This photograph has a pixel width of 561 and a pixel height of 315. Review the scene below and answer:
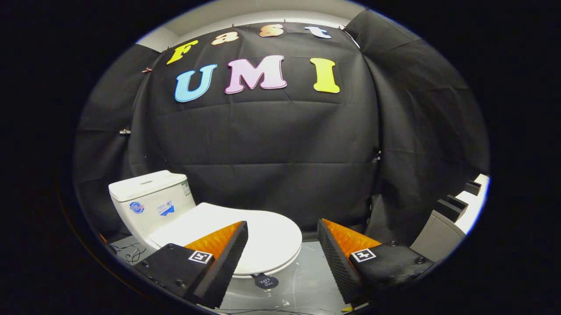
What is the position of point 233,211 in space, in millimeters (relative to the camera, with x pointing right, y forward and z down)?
(-186, 475, 204)

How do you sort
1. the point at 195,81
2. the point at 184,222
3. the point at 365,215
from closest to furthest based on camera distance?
the point at 184,222
the point at 195,81
the point at 365,215

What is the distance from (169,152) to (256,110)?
64.2 centimetres

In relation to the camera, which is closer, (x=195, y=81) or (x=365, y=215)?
(x=195, y=81)

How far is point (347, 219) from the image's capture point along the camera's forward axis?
32.51 inches

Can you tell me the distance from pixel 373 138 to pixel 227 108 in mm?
878

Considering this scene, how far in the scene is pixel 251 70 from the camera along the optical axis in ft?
2.201

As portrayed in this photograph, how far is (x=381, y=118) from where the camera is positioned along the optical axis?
0.696m

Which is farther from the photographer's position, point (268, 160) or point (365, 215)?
point (365, 215)

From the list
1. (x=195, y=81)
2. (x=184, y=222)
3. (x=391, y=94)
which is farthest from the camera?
(x=195, y=81)

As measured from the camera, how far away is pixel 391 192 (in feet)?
2.124

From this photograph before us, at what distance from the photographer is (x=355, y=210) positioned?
0.820m

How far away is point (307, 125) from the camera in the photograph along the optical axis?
734 millimetres

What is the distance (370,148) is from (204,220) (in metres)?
0.930

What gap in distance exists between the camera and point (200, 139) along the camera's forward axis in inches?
28.37

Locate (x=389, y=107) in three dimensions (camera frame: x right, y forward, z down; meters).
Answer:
(0.618, 0.610, -0.373)

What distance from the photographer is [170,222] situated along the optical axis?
348 mm

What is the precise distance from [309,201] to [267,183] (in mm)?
267

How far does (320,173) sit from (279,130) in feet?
1.118

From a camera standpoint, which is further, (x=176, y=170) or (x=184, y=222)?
(x=176, y=170)

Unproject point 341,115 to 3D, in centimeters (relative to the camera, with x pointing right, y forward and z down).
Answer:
(32.1, 72.5, -30.8)

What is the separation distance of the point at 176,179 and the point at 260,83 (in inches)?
27.85

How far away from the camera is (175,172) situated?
0.731 m
